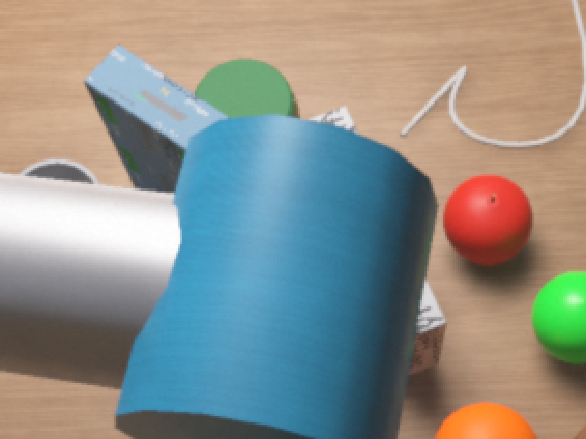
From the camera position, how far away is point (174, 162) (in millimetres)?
707

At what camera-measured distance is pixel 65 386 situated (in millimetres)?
785

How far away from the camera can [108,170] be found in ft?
2.815

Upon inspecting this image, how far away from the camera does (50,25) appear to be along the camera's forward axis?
3.018ft

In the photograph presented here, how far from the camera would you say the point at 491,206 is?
75.3 centimetres
